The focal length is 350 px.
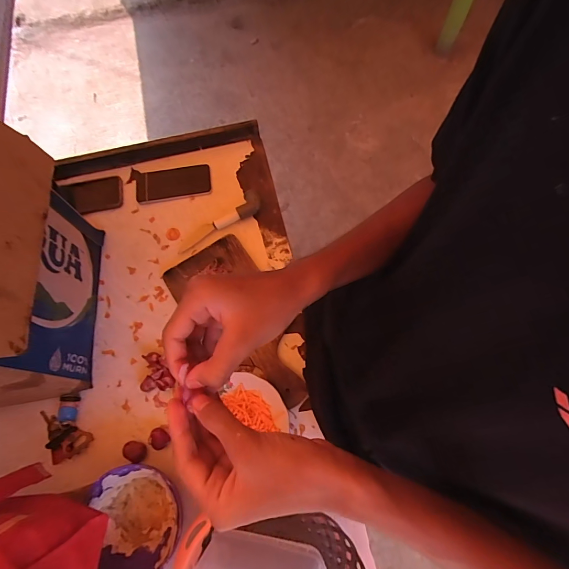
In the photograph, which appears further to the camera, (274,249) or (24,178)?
(274,249)

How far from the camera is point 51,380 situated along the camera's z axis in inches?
21.33

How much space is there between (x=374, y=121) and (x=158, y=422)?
1.69 metres

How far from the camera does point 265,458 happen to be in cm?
22.7

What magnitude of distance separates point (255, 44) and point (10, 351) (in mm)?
2116

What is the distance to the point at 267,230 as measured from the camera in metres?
0.74

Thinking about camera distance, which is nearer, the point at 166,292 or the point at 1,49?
the point at 166,292

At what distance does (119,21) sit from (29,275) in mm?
2331

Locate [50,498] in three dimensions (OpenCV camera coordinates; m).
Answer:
(-0.308, 0.281, 0.465)

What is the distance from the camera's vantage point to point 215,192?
76.1 cm

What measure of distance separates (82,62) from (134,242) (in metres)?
1.90

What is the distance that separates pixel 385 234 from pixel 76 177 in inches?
28.85

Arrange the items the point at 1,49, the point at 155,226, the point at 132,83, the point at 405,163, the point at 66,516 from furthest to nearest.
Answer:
the point at 132,83 > the point at 405,163 > the point at 1,49 > the point at 155,226 > the point at 66,516

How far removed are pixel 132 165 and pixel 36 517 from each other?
0.67 meters

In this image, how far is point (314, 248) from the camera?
150.6cm

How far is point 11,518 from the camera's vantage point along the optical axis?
0.40 m

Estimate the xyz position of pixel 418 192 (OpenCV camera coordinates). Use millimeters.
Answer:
(139, -95, 367)

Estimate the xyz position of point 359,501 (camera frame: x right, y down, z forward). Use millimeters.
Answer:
(49, 142, 231)

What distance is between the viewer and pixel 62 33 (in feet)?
6.76

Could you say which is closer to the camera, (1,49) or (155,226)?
(155,226)

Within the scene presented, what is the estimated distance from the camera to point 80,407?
626mm

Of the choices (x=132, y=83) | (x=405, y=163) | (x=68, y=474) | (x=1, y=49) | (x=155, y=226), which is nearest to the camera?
(x=68, y=474)

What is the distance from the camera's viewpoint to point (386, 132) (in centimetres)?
174.9
